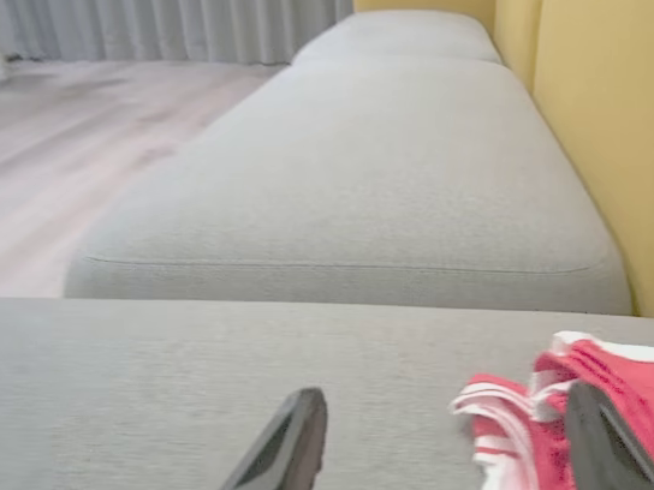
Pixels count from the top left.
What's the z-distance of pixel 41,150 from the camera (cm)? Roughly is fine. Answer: Relative to the camera, pixel 41,150 sits at a depth of 218 centimetres.
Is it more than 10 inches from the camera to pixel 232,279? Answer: yes
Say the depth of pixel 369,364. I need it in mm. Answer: Pixel 369,364 has a depth from the camera of 329 millimetres.
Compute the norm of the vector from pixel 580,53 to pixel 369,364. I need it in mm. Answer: The estimated distance from pixel 369,364 to pixel 580,53 is 808 millimetres.
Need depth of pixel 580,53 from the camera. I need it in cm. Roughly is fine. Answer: Pixel 580,53 sits 94 centimetres from the camera.
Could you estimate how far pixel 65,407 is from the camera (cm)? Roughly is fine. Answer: From the lens, pixel 65,407 is about 31 centimetres away.
